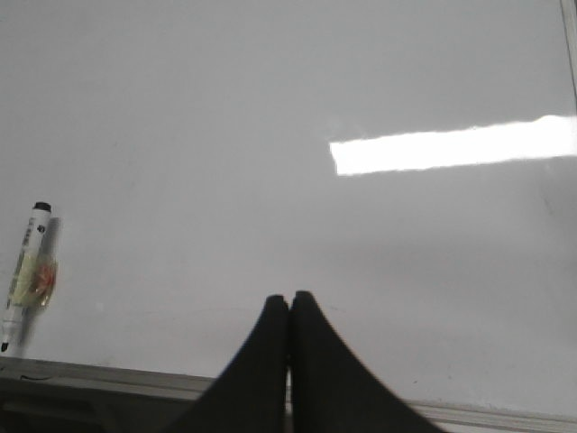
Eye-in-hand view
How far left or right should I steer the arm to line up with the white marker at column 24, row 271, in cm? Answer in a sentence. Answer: Lining my fingers up with the white marker at column 24, row 271 takes a sideways move of 23.0 cm left.
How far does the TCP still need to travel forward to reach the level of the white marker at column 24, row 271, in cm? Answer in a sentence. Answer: The forward distance from the fingertips along the gripper's pointing direction to the white marker at column 24, row 271 is 24.8 cm.
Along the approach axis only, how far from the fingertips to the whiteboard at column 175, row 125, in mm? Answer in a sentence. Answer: The approach depth from the fingertips to the whiteboard at column 175, row 125 is about 318 mm.
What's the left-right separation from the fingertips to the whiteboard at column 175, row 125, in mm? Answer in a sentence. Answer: The lateral offset of the whiteboard at column 175, row 125 from the gripper fingertips is 106 mm left.
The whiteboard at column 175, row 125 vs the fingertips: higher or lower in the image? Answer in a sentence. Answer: In the image, the whiteboard at column 175, row 125 appears higher than the fingertips.
